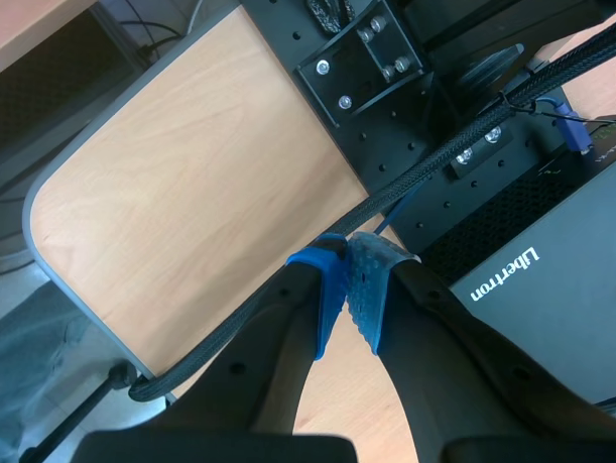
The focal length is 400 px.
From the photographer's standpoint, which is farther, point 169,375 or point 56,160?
point 169,375

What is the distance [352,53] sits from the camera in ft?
0.980

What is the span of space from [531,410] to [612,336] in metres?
0.330

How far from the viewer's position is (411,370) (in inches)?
3.69

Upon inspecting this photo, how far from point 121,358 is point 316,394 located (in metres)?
0.875

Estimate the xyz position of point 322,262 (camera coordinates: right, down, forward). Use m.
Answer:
(0.004, 0.009, 0.108)

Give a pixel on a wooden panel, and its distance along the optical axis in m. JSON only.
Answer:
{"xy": [189, 207], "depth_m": 0.317}

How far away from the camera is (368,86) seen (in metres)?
0.306

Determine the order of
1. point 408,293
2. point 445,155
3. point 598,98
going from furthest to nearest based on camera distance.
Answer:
1. point 598,98
2. point 445,155
3. point 408,293

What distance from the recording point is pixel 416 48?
0.255m

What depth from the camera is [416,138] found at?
0.330 m

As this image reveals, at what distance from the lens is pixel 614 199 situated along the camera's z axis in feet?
0.930

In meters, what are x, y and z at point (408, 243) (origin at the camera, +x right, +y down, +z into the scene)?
(0.088, 0.011, 0.346)

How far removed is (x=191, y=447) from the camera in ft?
0.151

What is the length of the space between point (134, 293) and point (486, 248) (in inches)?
10.96

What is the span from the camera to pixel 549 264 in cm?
28.8

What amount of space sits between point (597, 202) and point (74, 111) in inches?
20.64
